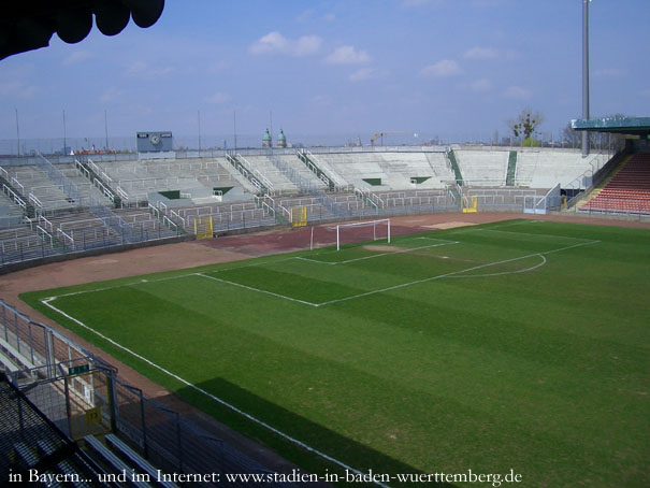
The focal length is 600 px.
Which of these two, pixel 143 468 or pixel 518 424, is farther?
pixel 518 424

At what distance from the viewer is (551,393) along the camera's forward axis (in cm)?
1337

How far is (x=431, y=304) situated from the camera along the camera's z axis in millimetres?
20922

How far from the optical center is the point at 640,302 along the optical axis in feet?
68.3

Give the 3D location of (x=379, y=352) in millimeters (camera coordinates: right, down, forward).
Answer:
(1483, 2922, 16266)

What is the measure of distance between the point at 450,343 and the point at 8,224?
91.2 ft

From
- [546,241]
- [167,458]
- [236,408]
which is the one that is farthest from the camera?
[546,241]

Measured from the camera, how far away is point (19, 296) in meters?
23.6

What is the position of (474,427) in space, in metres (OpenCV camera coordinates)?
(2.95, 3.62, 11.87)

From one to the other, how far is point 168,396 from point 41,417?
6565mm

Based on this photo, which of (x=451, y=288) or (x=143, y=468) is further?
(x=451, y=288)

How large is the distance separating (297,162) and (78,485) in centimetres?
5081

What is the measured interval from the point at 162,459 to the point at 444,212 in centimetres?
4286

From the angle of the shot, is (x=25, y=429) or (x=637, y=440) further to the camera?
(x=637, y=440)

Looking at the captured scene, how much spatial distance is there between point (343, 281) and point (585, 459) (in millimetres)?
15120

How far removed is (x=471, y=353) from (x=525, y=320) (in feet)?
12.1

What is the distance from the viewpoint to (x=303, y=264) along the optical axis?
2883 cm

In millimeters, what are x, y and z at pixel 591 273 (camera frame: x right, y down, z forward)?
(11387, 1263, 25688)

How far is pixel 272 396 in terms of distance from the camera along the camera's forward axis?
44.8ft

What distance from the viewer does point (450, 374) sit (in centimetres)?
1459

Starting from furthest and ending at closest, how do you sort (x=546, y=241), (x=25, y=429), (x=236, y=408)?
(x=546, y=241), (x=236, y=408), (x=25, y=429)

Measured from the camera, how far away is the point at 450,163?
61125 mm

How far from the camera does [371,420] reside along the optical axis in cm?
1227
